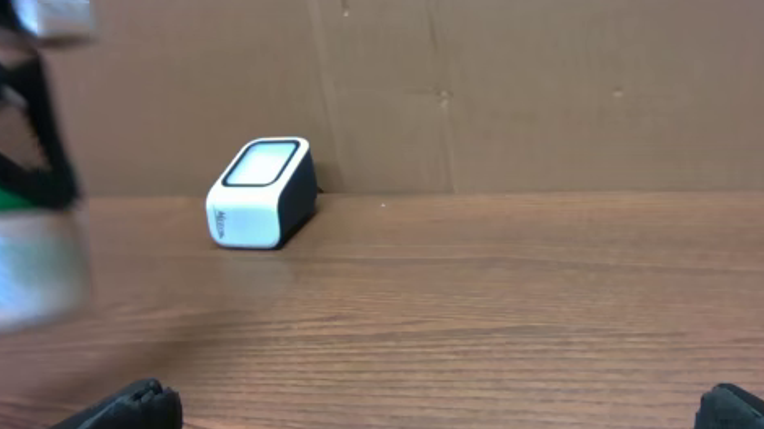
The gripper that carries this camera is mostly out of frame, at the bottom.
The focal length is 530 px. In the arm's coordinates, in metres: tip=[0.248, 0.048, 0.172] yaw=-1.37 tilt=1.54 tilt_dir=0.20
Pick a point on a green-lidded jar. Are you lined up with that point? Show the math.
Green-lidded jar: at (10, 260)
Spot straight below the gripper: below the image
Offset right in the image: about -0.223 m
Offset up in the image: about 0.151 m
Image right, in the arm's axes = (cos(yaw), sin(yaw)) = (cos(-1.37), sin(-1.37)) = (0.199, -0.980)
Image up, in the arm's axes = (-sin(yaw), cos(yaw)) = (0.980, 0.199)
Move = offset right * image right + offset up * image up = -0.223 * (0.199, -0.980) + 0.151 * (0.980, 0.199) = (0.104, 0.249) m
Target = tip + move = (0.248, 0.048) + (0.104, 0.249) = (0.352, 0.297) m
Distance to move = sqrt(0.104^2 + 0.249^2) = 0.270 m
Lined up (within 0.02 m)? 0.270 >= 0.02, so no
